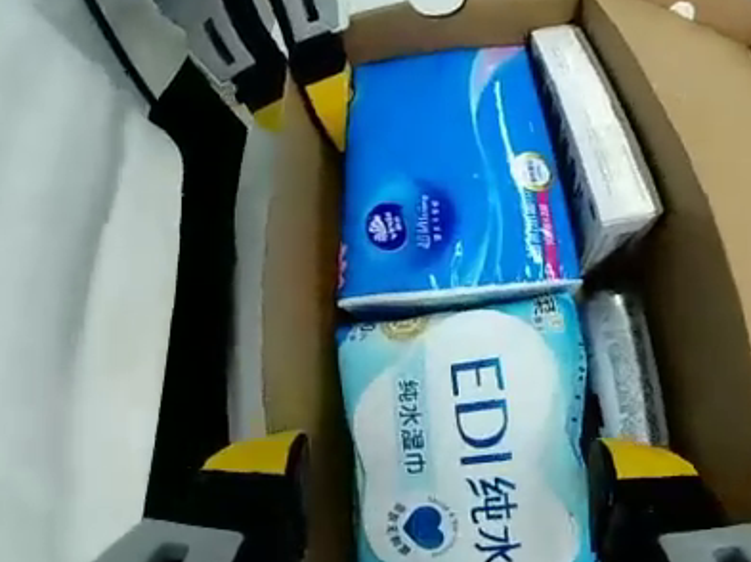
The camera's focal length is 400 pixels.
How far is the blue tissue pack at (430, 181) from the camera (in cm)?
17.1
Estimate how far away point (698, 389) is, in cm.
12.0
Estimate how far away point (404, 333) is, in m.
0.143
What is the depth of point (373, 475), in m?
0.123
